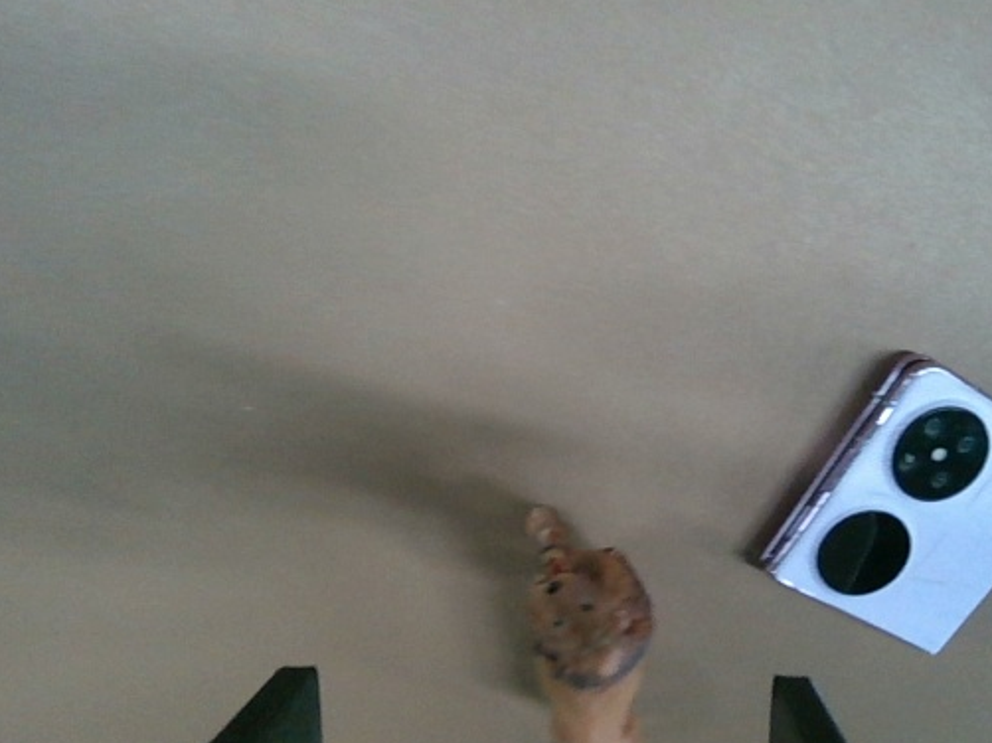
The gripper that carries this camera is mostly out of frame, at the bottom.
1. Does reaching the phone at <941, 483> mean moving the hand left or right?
It's right for the phone at <941, 483>.
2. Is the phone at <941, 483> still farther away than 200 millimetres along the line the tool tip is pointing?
nope
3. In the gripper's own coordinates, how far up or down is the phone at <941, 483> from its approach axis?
Move the gripper 39 millimetres up.
